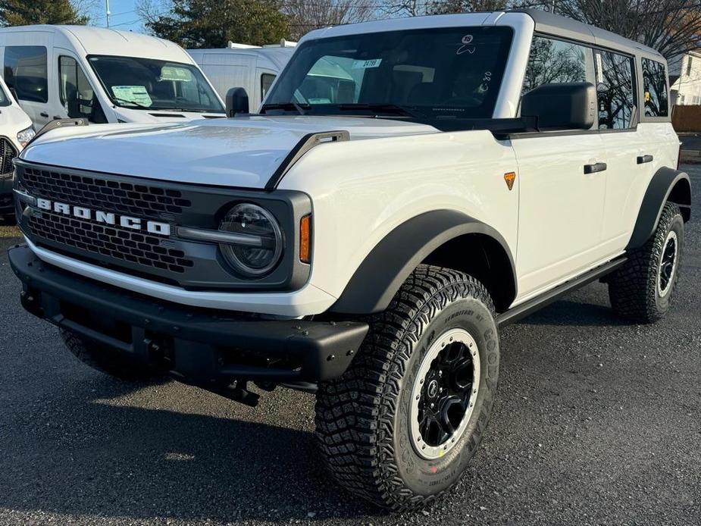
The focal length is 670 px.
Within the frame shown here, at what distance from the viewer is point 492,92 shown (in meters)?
3.26

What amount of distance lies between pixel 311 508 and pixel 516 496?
0.83m

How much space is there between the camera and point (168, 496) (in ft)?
8.77

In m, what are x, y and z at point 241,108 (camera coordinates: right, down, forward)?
(-0.70, -0.99, 4.30)

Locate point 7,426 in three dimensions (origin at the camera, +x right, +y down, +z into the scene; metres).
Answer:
(-1.64, 0.78, 3.22)

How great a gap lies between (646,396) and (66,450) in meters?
2.98

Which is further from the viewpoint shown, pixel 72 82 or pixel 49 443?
pixel 72 82

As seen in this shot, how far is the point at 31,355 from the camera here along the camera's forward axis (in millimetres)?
4117

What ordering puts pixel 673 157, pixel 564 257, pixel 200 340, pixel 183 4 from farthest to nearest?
pixel 183 4
pixel 673 157
pixel 564 257
pixel 200 340

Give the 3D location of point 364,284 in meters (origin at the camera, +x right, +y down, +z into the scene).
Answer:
(0.05, 0.07, 2.24)

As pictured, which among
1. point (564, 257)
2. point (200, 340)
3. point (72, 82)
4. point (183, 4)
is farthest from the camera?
point (183, 4)

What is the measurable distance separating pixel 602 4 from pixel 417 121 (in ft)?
61.6

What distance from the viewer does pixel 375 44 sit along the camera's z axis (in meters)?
3.76

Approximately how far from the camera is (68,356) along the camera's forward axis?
412 centimetres

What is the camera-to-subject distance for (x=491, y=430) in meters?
3.26

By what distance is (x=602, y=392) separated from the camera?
374cm

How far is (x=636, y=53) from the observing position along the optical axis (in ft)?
15.2

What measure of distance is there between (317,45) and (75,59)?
5920 mm

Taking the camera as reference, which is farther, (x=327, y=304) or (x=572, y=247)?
(x=572, y=247)

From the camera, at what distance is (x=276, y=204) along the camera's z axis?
2059 mm

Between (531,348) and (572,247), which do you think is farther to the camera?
(531,348)

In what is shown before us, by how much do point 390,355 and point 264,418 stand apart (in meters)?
1.26

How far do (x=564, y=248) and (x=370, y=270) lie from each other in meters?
1.63
